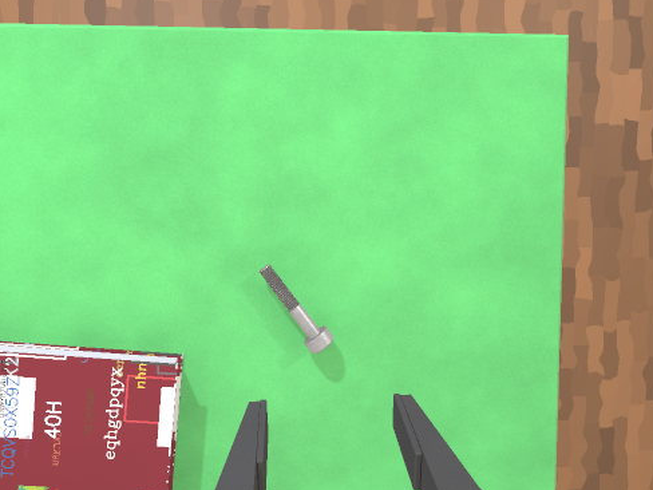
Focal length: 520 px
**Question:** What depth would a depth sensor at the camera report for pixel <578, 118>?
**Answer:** Roughly 102.6 centimeters.

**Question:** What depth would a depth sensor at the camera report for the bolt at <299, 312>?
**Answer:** Roughly 21.3 centimeters.

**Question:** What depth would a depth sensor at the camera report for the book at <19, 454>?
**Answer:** Roughly 19.5 centimeters.

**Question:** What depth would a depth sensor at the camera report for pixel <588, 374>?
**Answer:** Roughly 106.0 centimeters.

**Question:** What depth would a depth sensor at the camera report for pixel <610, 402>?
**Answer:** Roughly 106.9 centimeters.

